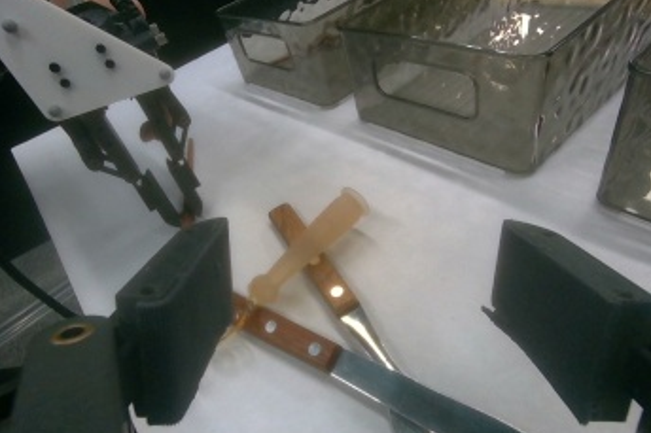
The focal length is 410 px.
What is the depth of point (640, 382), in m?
0.07
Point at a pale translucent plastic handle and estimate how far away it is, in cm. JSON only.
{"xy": [347, 210], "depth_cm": 22.8}
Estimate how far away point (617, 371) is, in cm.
6.8
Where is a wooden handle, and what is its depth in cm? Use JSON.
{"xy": [265, 324], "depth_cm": 20.5}
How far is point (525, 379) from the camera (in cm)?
16.6
